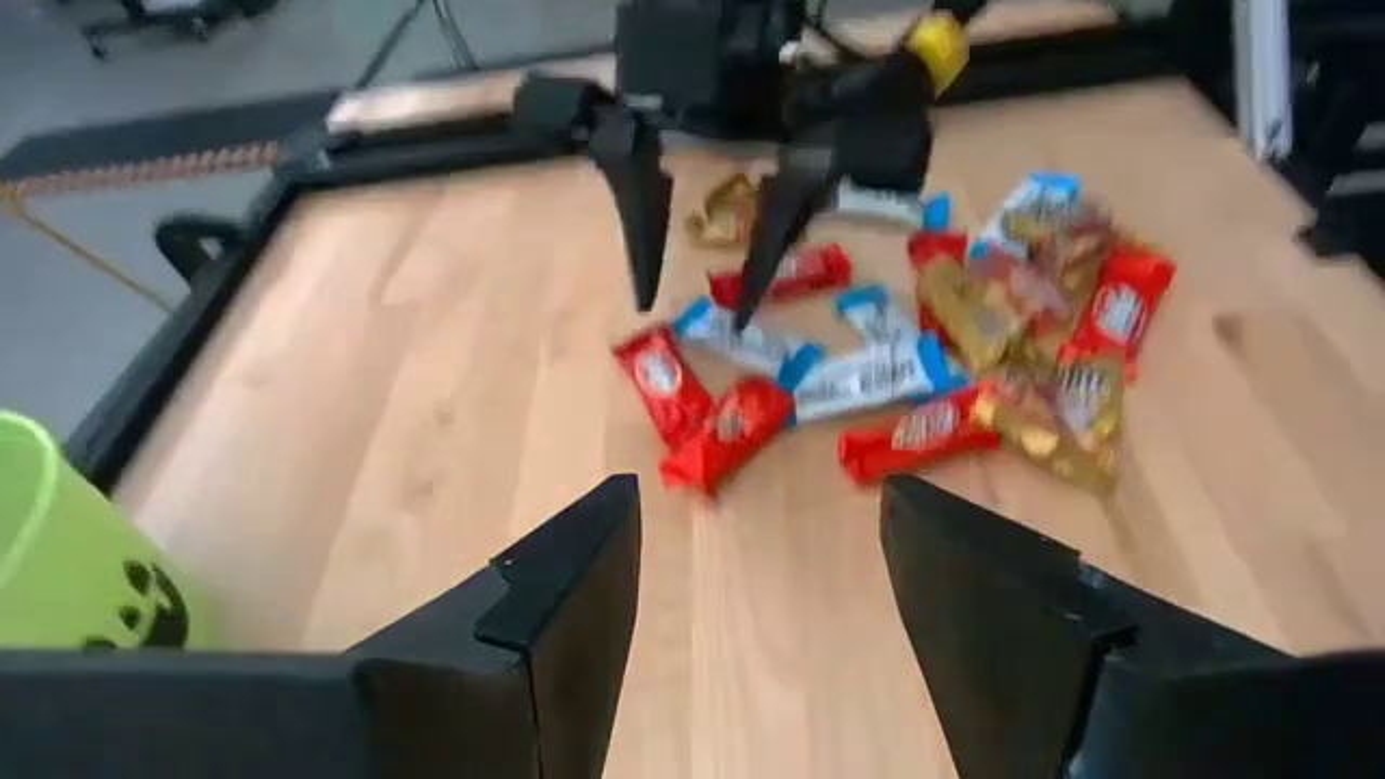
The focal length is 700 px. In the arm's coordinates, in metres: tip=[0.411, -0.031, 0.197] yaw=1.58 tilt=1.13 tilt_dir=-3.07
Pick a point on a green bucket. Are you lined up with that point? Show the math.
Green bucket: at (66, 552)
Going straight down, the gripper lands: below the image
Offset right in the image ≈ -0.262 m
Offset up in the image ≈ 0.075 m
Image right, in the arm's axes = (cos(yaw), sin(yaw)) = (cos(1.58), sin(1.58)) = (-0.009, 1.000)
Image up, in the arm's axes = (-sin(yaw), cos(yaw)) = (-1.000, -0.009)
Move = offset right * image right + offset up * image up = -0.262 * (-0.009, 1.000) + 0.075 * (-1.000, -0.009) = (-0.073, -0.263) m
New position = tip + move = (0.411, -0.031) + (-0.073, -0.263) = (0.338, -0.294) m
Distance to move = sqrt((-0.073)^2 + (-0.263)^2) = 0.273 m
Lined up (within 0.02 m)? 0.273 >= 0.02, so no
